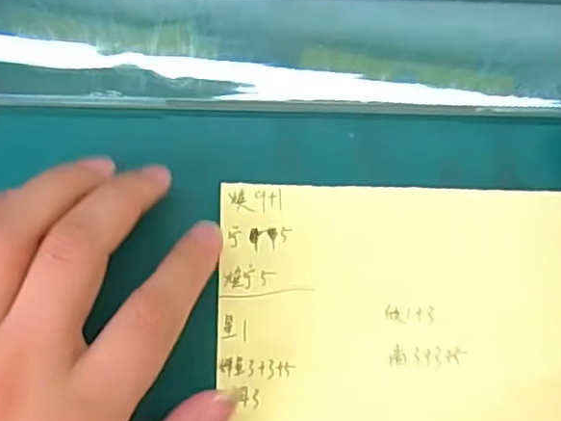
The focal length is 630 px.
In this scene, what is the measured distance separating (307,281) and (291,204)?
0.103ft

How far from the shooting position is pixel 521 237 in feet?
0.900

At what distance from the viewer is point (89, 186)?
0.213 meters

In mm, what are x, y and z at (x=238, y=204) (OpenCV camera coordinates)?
(-18, -3, 256)

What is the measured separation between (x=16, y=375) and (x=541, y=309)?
0.668ft

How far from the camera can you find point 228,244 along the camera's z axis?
10.00 inches

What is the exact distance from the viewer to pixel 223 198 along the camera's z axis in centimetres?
25.5

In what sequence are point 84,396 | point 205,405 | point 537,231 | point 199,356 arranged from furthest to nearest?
point 537,231, point 199,356, point 205,405, point 84,396

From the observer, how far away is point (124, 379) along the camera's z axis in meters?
0.196

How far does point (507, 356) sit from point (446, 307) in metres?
0.031

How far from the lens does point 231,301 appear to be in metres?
0.254

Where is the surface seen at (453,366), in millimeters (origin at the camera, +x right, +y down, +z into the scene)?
(67, 61, 266)

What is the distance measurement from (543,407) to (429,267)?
0.070m

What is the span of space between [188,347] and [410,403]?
0.294 ft

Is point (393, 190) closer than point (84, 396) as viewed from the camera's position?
No

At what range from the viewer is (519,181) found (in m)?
0.279

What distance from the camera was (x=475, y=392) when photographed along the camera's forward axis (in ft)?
0.876

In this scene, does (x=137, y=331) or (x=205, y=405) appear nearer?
(x=137, y=331)

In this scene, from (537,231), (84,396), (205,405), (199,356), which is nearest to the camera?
(84,396)

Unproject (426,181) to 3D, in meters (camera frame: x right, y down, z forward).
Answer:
(0.061, -0.013, 0.278)

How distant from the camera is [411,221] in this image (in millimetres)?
268

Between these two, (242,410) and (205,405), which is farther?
(242,410)

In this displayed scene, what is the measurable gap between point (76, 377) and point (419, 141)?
16.6 centimetres
